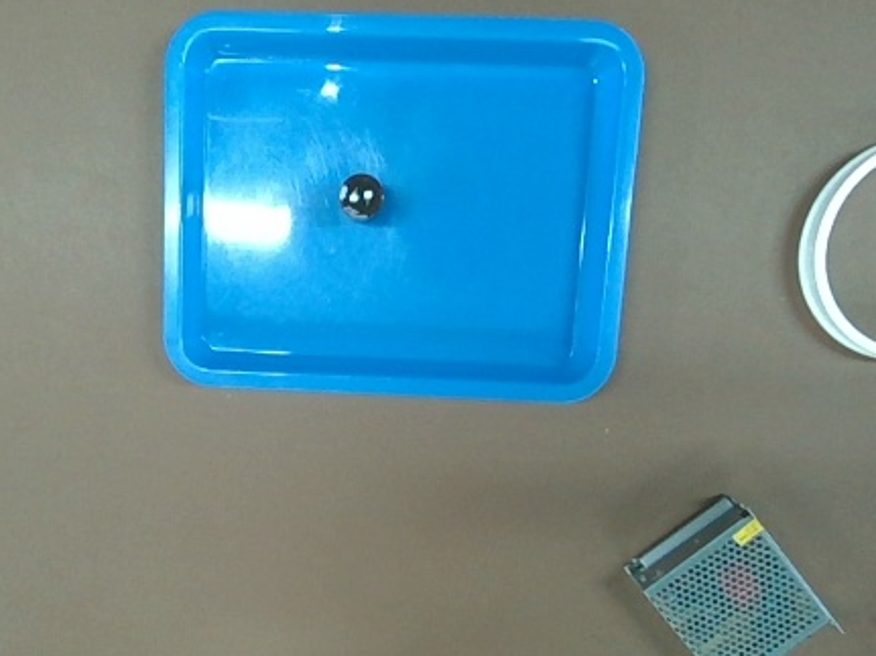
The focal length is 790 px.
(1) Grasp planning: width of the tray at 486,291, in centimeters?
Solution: roughly 33.4 centimeters
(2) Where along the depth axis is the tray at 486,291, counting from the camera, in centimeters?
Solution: Somewhere near 59.6 centimeters.
